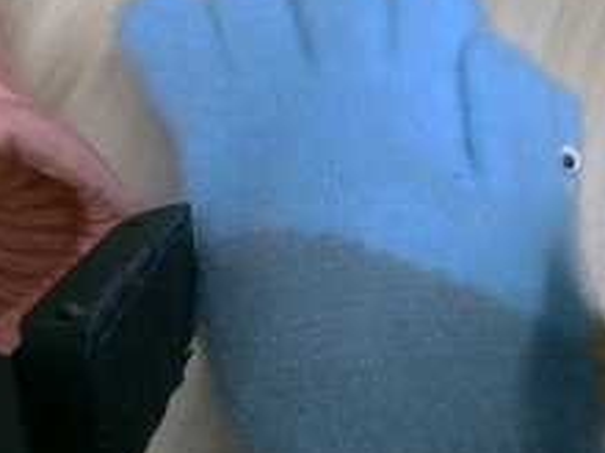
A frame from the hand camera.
Input: Tell me the distance from the camera to pixel (291,288). [cm]
Output: The camera is 8.5 centimeters from pixel (291,288).
Input: Say how far pixel (302,29) is from pixel (87,291). [cm]
Output: Looks like 6.1 centimeters.
Input: Could you estimate how far pixel (87,291) is from the camera in cm?
Output: Roughly 6.8 centimeters from the viewpoint.
Input: Pixel (424,29) — depth in cm?
Output: The depth is 10.7 centimeters.
